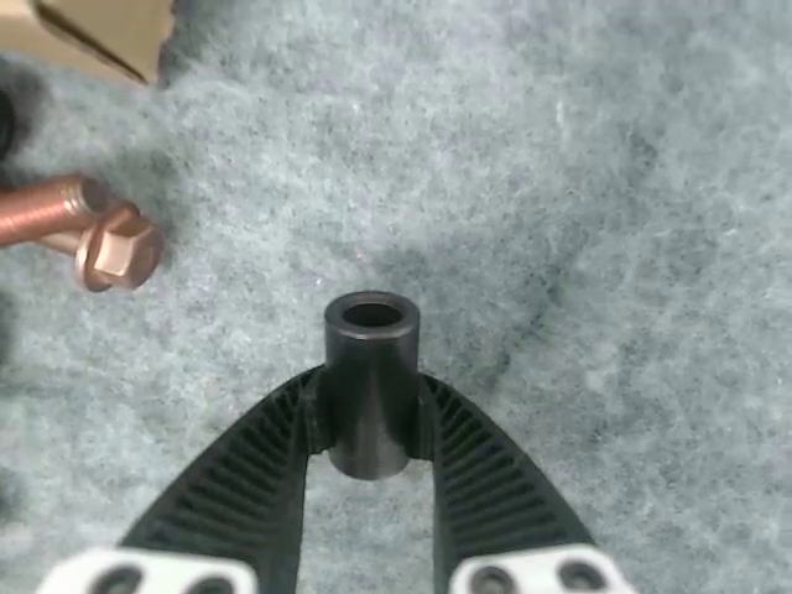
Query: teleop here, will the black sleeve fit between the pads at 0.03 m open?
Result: Yes.
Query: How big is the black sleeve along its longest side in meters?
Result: About 0.040 m.
